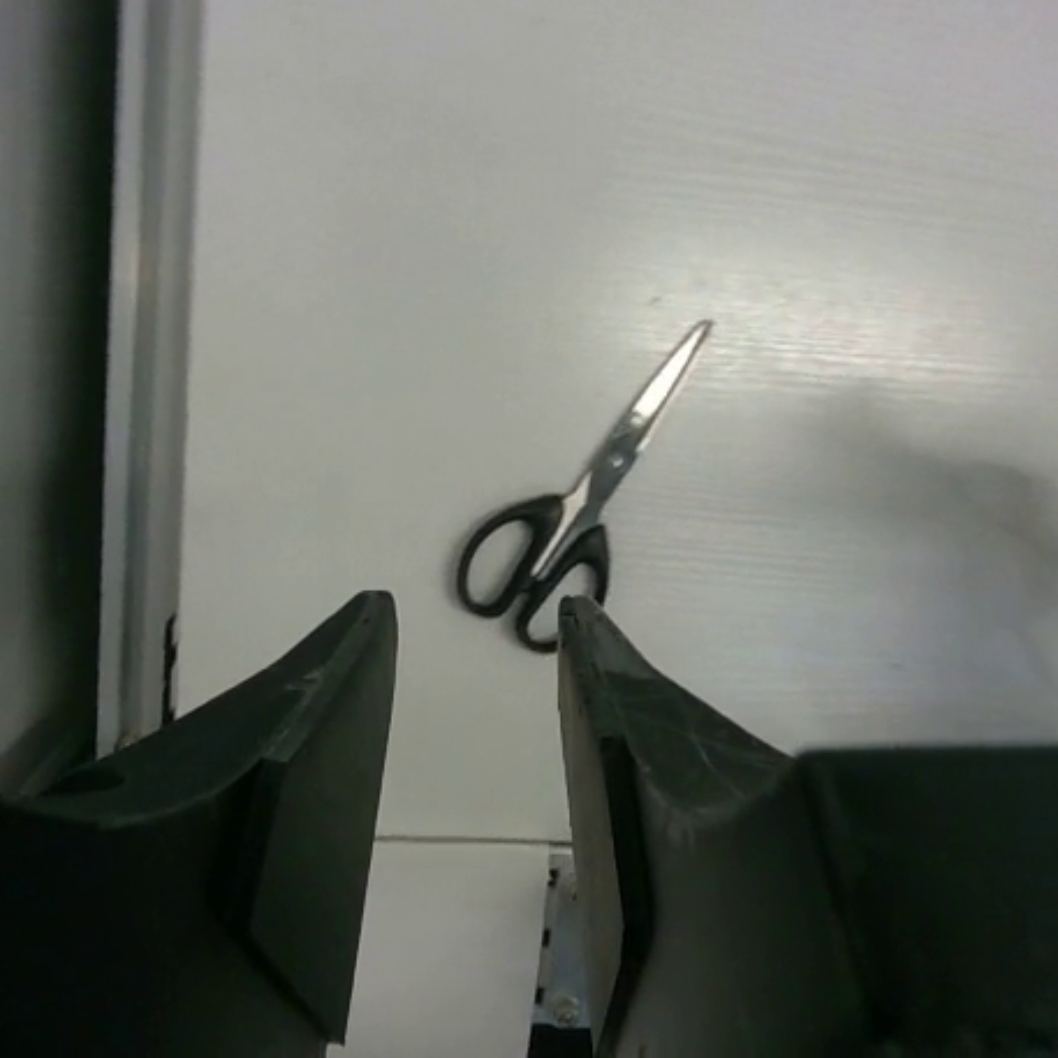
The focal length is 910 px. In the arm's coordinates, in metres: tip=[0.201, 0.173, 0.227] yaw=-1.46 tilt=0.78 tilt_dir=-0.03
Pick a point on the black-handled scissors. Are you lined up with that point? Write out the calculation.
Black-handled scissors: at (561, 524)
Going straight down, the gripper lands at: (411, 468)
Gap right in the image ≈ 0.063 m
Gap up in the image ≈ -0.024 m
Image right, in the arm's axes = (cos(yaw), sin(yaw)) = (cos(-1.46), sin(-1.46)) = (0.111, -0.994)
Image up, in the arm's axes = (-sin(yaw), cos(yaw)) = (0.994, 0.111)
Move = gap right × image right + gap up × image up = 0.063 × (0.111, -0.994) + (-0.024) × (0.994, 0.111) = (-0.017, -0.065) m
Target = tip + move = (0.201, 0.173) + (-0.017, -0.065) = (0.184, 0.108) m
Length of the move = √((-0.017)² + (-0.065)²) = 0.067 m
Lined up (within 0.02 m)? 0.067 ≥ 0.02, so no
